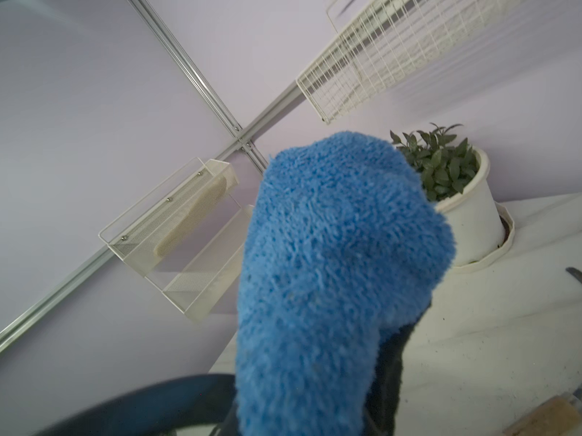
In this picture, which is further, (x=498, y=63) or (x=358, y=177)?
(x=498, y=63)

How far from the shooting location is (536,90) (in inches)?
13.64

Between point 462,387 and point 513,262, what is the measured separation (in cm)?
19.2

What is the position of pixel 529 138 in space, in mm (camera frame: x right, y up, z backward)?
(387, 120, -386)

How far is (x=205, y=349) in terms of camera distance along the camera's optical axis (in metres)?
0.729

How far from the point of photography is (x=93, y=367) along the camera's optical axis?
58.8 centimetres

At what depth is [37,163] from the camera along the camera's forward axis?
559mm

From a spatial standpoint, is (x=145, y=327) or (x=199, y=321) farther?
(x=145, y=327)

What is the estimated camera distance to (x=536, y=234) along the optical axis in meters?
0.369

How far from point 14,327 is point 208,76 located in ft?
2.398

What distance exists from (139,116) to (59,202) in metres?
0.280

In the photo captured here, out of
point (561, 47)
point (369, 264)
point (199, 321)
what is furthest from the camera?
point (199, 321)

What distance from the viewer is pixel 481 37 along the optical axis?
34.6cm

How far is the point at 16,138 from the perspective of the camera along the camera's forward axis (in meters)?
0.542

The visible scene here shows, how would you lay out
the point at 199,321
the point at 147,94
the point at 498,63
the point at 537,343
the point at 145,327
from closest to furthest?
the point at 537,343
the point at 498,63
the point at 199,321
the point at 145,327
the point at 147,94

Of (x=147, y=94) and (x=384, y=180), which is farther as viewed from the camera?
(x=147, y=94)

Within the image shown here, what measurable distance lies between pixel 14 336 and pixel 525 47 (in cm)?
101.1

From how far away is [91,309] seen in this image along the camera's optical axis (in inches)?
23.35

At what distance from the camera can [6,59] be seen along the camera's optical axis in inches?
21.37

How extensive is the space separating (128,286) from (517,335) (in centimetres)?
77.5

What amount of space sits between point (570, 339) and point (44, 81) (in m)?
1.033

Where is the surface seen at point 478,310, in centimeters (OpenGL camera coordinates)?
(27.0, -12.3, -34.8)

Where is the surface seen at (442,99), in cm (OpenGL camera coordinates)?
(26.8, 19.7, -42.4)
